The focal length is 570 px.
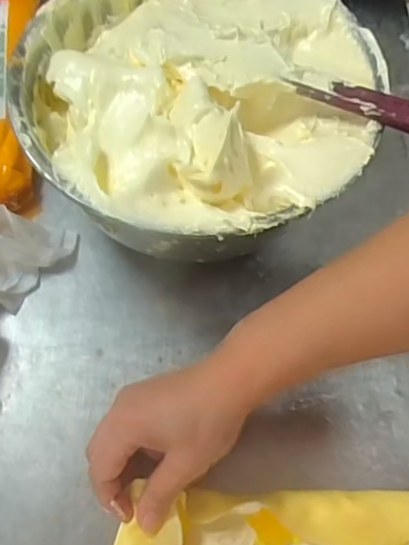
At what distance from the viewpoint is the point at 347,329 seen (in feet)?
1.049

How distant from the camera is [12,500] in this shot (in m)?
0.371

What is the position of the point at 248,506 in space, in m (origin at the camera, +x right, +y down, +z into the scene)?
(0.029, 0.152, 0.363)

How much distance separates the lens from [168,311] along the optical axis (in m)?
0.454

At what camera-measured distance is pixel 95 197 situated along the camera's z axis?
36.0cm

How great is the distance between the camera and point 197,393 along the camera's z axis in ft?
1.095

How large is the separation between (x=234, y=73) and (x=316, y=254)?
162 millimetres

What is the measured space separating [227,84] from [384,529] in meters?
0.320

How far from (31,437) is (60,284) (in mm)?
125

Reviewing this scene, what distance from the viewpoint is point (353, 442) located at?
1.351 ft

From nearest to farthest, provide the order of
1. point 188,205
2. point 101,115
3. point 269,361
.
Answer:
point 269,361 < point 188,205 < point 101,115

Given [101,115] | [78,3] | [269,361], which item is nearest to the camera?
[269,361]

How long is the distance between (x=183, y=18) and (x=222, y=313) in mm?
223

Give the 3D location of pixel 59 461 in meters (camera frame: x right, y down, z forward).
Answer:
(-0.101, 0.132, 0.386)

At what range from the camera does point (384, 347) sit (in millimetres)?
328

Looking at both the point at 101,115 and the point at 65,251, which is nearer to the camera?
the point at 101,115

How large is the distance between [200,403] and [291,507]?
0.104 m

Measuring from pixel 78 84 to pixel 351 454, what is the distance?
13.02 inches

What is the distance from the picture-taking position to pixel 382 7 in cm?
62.4

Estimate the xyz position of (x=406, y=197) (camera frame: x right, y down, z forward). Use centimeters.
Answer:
(17.7, -6.5, 51.7)

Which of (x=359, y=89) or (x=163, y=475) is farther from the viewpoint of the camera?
(x=359, y=89)

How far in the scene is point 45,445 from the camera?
39.0 cm

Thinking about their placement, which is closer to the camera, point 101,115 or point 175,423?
point 175,423
